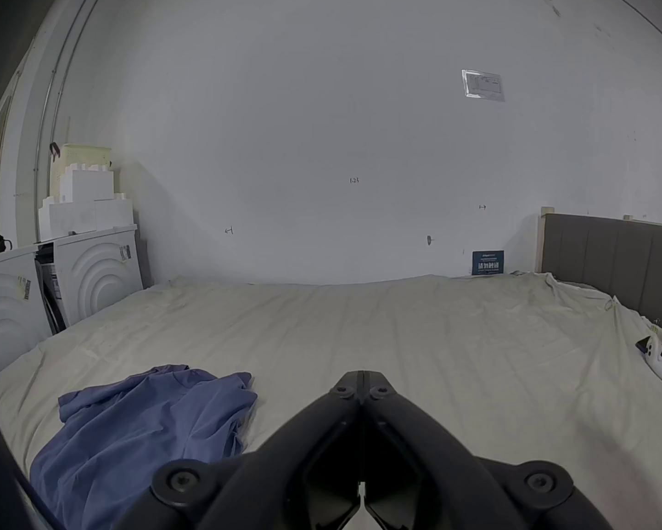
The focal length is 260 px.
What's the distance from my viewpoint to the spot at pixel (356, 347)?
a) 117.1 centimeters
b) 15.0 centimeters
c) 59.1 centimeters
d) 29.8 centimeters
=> c) 59.1 centimeters
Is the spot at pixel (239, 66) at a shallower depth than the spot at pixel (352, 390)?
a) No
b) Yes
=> a) No
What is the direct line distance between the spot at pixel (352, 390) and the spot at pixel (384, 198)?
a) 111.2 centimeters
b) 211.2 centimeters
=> a) 111.2 centimeters
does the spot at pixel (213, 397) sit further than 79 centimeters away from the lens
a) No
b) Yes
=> a) No
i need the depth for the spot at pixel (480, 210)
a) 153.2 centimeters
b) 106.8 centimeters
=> b) 106.8 centimeters
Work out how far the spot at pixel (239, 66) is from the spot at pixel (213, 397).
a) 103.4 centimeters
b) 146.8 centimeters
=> b) 146.8 centimeters
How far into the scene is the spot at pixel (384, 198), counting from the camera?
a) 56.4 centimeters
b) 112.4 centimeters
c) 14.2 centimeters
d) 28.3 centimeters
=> b) 112.4 centimeters
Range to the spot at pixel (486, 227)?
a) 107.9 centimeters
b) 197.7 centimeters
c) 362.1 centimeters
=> a) 107.9 centimeters
